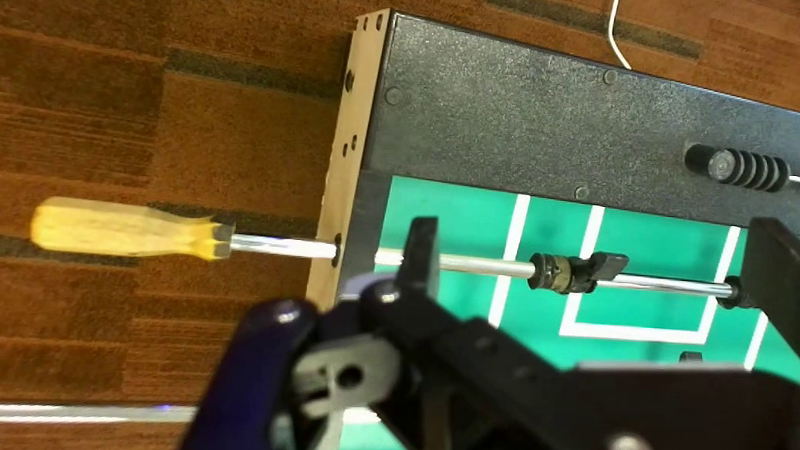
At what distance from the camera does the handle at (76, 225) appear? Report lengths in inches. No need to be exact.

15

Can the hand, opened 2 in, get around the handle at (76, 225)? (Y/N)

Y.

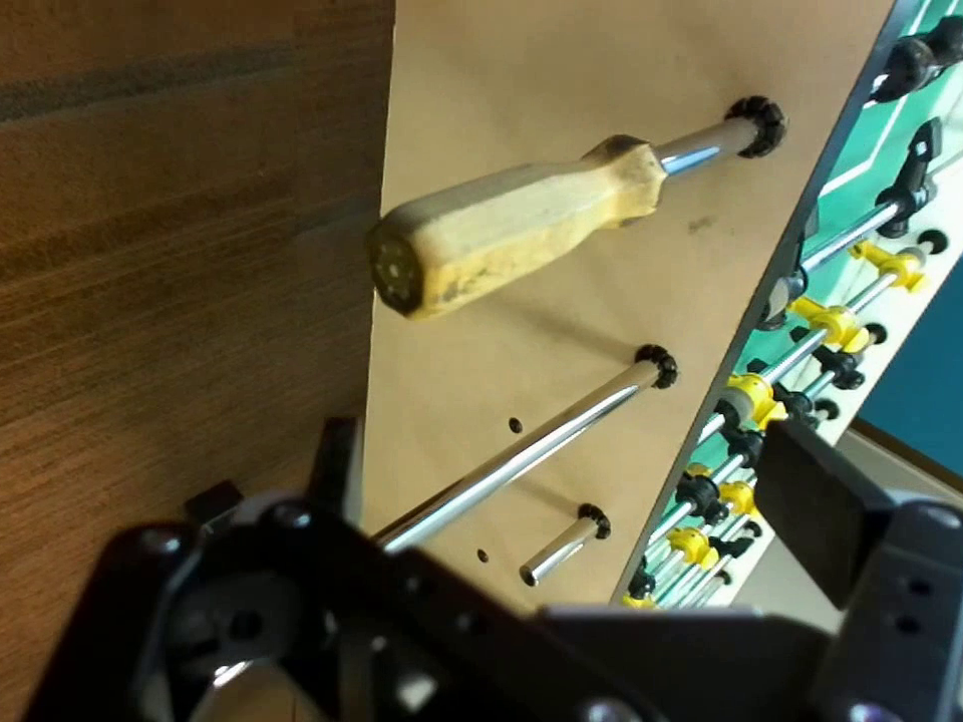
At what distance from the camera does the wooden handle appear? Report lengths in inches. No need to be exact.

9

Can the hand, opened 2 in, get around the wooden handle? (Y/N)

Y.

